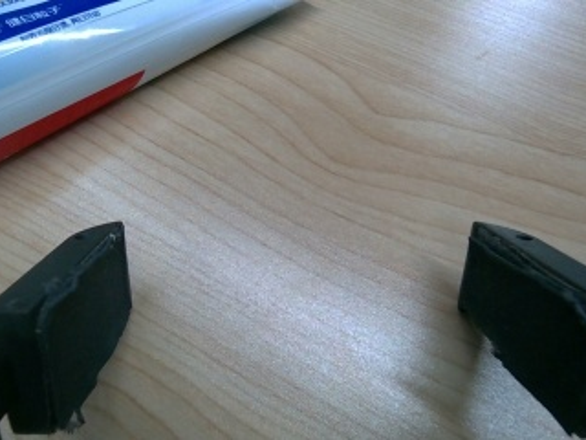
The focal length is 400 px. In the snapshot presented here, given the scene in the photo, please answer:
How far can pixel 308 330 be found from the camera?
0.327 feet

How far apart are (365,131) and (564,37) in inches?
3.63

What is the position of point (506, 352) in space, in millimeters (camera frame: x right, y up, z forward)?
(39, -24, 76)

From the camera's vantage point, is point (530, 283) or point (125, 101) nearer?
point (530, 283)

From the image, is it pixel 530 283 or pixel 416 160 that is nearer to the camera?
pixel 530 283

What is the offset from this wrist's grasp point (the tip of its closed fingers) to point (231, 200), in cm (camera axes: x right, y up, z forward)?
(-1.7, 1.2, 0.3)

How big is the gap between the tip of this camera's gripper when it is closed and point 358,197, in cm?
2.4

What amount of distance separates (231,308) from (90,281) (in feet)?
0.130

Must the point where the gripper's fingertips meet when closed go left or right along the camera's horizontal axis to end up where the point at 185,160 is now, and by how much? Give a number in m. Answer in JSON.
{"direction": "left", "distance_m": 0.032}

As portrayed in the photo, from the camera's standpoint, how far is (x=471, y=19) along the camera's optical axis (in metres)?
0.160

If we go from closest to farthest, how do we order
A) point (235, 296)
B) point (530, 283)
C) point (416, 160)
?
point (530, 283)
point (235, 296)
point (416, 160)

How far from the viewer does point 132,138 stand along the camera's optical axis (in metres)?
0.124

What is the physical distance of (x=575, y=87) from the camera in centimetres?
14.5

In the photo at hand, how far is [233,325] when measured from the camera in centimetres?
9.9

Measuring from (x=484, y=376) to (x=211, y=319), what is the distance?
0.067 m

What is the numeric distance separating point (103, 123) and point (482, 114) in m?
0.125

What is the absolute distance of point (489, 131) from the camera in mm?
134

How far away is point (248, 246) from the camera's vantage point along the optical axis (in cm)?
10.9

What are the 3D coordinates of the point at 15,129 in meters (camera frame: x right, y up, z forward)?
(-0.077, 0.025, 0.104)

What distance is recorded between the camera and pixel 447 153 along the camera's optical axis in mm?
129

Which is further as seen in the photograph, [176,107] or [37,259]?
[176,107]

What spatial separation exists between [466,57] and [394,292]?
96mm

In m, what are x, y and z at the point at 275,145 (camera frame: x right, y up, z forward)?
(-0.006, 0.023, 0.126)

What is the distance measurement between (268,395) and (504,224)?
8.1cm

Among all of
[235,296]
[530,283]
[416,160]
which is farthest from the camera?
[416,160]

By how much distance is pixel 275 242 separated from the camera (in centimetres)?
11.0

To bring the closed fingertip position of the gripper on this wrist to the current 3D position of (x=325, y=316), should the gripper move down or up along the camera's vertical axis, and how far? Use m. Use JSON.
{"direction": "down", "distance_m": 0.018}
